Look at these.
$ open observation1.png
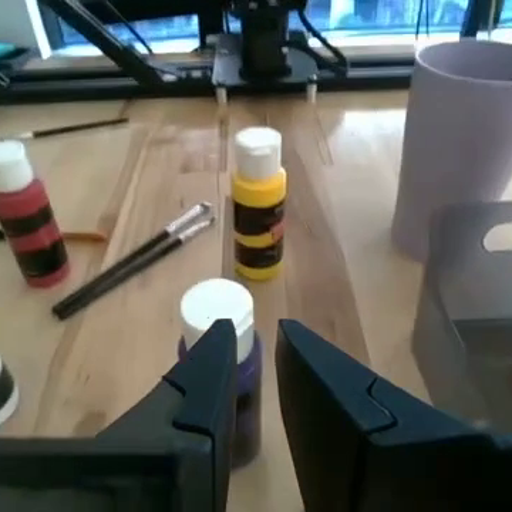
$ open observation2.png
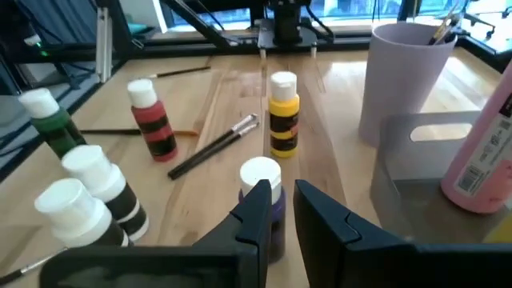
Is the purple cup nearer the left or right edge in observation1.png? right
